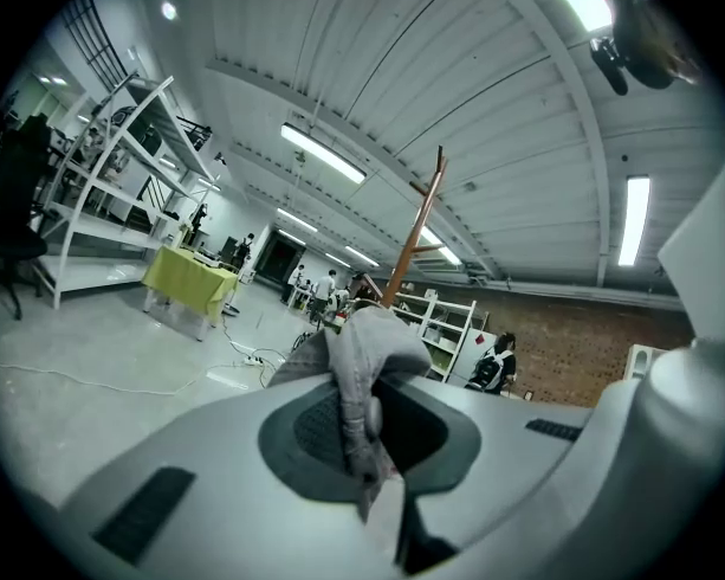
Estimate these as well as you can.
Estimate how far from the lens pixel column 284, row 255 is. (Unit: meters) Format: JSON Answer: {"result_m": 5.16}
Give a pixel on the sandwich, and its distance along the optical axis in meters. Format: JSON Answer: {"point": null, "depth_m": null}
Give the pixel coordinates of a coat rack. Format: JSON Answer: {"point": [406, 257]}
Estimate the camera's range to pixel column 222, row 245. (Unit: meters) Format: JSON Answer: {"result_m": 4.02}
